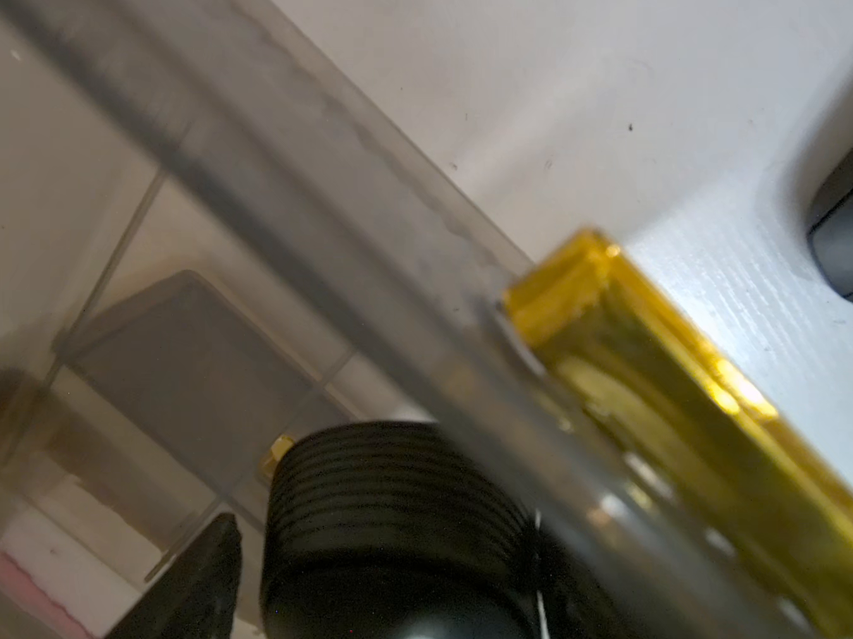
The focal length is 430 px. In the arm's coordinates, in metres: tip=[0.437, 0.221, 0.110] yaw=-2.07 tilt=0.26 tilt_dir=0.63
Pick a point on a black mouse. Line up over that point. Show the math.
Black mouse: pixel (391, 557)
Going straight down, the gripper lands at: (382, 542)
Offset right in the image ~ 0.006 m
Offset up in the image ~ 0.018 m (measured in the arm's xy plane; from this camera angle, the point appears below the landing spot)
Image right, in the arm's axes = (cos(yaw), sin(yaw)) = (cos(-2.07), sin(-2.07)) = (-0.479, -0.878)
Image up, in the arm's axes = (-sin(yaw), cos(yaw)) = (0.878, -0.479)
Move = offset right * image right + offset up * image up = 0.006 * (-0.479, -0.878) + 0.018 * (0.878, -0.479) = (0.013, -0.014) m
Goal = tip + move = (0.437, 0.221) + (0.013, -0.014) = (0.450, 0.207) m
Distance to move = sqrt(0.013**2 + (-0.014)**2) = 0.019 m
Already lined up (within 0.02 m)? 0.019 < 0.02, so yes
